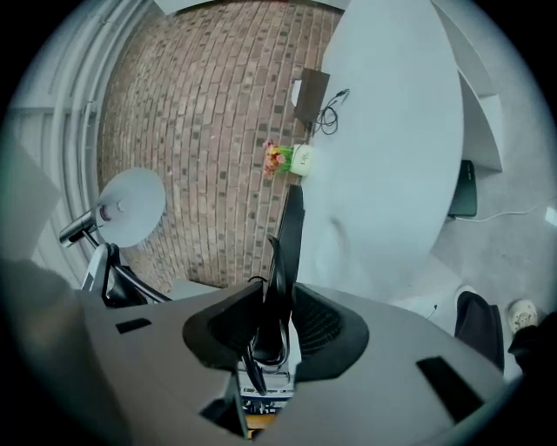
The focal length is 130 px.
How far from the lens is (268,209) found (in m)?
0.69

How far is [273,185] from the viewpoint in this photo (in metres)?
0.64

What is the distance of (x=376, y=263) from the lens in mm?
131

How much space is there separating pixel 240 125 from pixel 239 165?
201 millimetres

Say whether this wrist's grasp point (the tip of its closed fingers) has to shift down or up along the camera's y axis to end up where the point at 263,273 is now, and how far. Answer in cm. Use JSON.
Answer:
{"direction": "down", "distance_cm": 30.4}

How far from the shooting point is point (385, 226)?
128mm

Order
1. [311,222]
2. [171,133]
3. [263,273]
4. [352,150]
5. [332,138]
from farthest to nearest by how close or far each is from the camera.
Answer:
[263,273], [171,133], [311,222], [332,138], [352,150]

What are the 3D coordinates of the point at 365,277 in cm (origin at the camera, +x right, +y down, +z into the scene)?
(11.1, 7.3, 14.5)

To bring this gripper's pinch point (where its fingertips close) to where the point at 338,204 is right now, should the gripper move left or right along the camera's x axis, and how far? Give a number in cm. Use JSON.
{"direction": "right", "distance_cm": 12.4}

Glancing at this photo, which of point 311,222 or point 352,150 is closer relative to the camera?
point 352,150

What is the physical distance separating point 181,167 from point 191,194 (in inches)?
6.39

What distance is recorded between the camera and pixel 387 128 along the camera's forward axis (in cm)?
12.1

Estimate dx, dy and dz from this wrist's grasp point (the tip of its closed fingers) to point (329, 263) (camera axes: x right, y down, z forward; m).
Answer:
(0.107, 0.031, 0.139)

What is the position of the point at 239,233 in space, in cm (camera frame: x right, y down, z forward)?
(-22.9, 7.4, 74.0)

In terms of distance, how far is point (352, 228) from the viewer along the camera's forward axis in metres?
0.19

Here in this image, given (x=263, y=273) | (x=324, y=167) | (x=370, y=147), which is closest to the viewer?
(x=370, y=147)

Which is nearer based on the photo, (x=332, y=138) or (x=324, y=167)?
(x=332, y=138)

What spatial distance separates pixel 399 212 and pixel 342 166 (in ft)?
0.54

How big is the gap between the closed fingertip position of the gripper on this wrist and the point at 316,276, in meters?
0.23

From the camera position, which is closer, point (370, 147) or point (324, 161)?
point (370, 147)

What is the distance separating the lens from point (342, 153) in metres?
0.24

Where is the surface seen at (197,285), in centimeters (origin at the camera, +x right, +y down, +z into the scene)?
(-57.5, 45.4, 79.0)

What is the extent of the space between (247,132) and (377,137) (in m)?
0.58

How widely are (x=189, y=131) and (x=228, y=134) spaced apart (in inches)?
8.95

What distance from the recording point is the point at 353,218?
19.1 cm

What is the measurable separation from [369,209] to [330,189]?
14.3cm

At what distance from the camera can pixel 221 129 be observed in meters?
0.54
